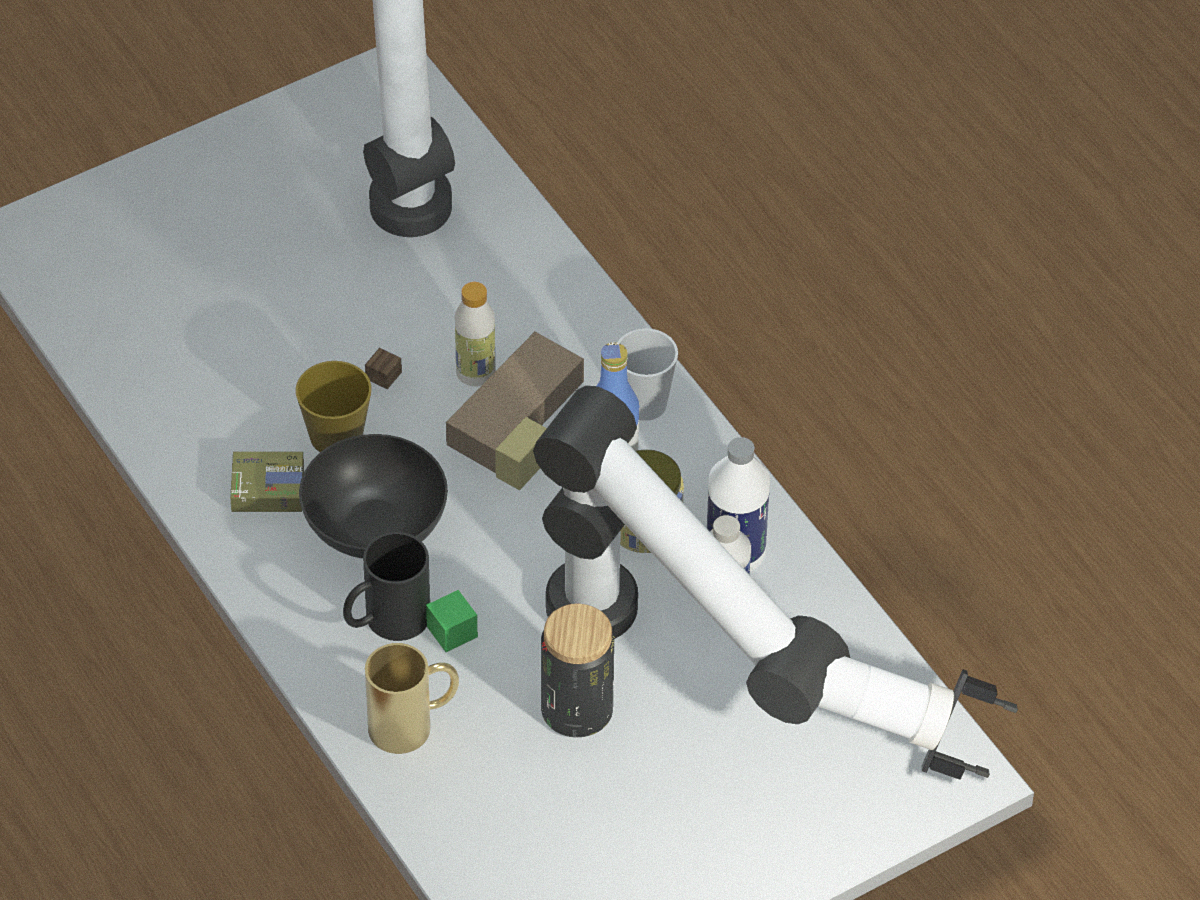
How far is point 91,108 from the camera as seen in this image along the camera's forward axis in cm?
661.1

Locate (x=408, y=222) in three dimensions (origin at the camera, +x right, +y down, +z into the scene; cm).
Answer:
(-23.5, -27.9, 544.4)

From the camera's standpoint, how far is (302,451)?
5.217 m

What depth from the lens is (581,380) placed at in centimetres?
531.5

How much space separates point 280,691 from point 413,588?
0.194m

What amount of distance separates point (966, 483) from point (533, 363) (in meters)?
1.074

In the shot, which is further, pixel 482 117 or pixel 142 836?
pixel 482 117

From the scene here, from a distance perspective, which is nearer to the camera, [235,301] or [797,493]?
[235,301]

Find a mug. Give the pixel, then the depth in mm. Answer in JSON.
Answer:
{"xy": [393, 587], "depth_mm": 4998}

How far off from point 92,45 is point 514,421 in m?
1.711

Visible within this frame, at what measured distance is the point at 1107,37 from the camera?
264.72 inches

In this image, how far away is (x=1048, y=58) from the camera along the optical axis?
669.5cm

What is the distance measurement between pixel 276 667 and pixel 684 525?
53.5 centimetres

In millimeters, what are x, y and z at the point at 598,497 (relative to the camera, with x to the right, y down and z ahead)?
(-2, 52, 4907)

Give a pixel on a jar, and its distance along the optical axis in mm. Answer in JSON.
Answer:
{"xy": [577, 670], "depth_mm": 4887}

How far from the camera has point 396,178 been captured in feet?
17.657

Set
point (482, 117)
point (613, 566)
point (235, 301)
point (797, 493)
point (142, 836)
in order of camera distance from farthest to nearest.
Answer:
point (482, 117) → point (797, 493) → point (142, 836) → point (235, 301) → point (613, 566)

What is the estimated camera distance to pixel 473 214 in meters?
5.495

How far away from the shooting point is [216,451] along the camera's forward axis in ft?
17.228
